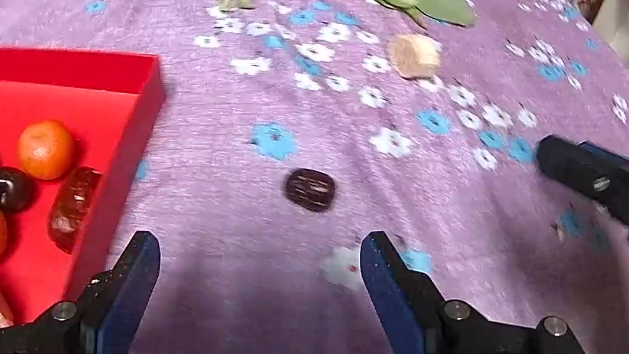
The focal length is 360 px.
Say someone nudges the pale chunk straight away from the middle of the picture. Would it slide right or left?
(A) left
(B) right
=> (B) right
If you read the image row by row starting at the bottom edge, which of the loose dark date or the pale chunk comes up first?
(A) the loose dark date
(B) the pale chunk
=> (A) the loose dark date
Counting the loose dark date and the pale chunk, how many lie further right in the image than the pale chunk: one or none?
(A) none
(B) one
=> (A) none
